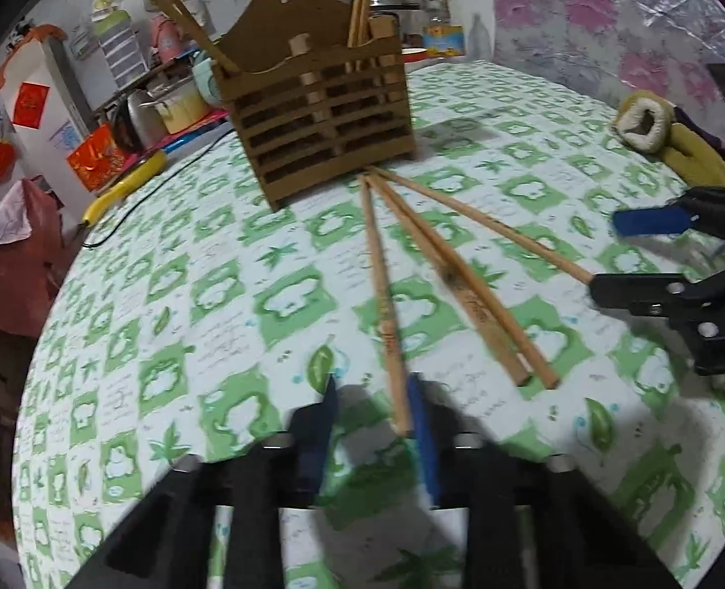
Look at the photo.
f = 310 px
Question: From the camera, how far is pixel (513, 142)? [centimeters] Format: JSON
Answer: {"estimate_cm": 25.2}

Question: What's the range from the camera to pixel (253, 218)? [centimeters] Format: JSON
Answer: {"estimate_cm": 24.3}

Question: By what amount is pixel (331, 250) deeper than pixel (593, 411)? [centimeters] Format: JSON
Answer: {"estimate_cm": 9.7}

